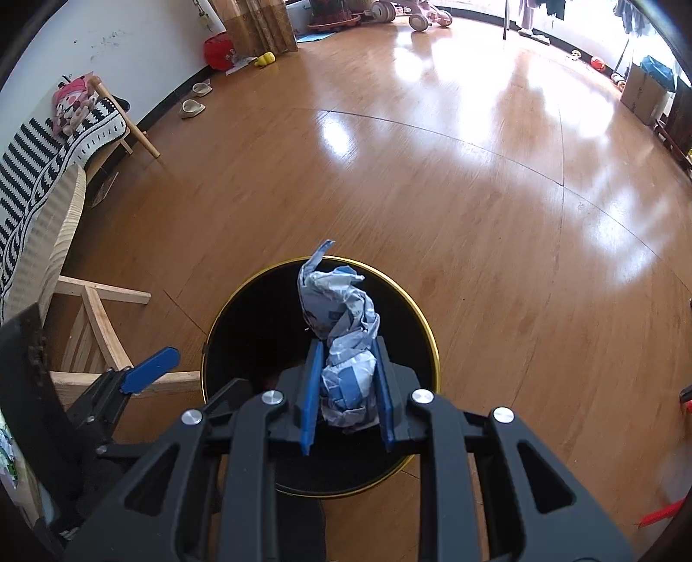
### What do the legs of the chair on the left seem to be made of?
Light wood

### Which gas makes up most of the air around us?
Nitrogen

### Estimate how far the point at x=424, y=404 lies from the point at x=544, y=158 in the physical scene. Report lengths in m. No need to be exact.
That's roughly 0.91 meters.

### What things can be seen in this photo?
A gripper holding something crumpled over a round bin, a chair with a cloth on it, a pair of shoes, a curtain and a cardboard box.

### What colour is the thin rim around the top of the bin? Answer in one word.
Gold

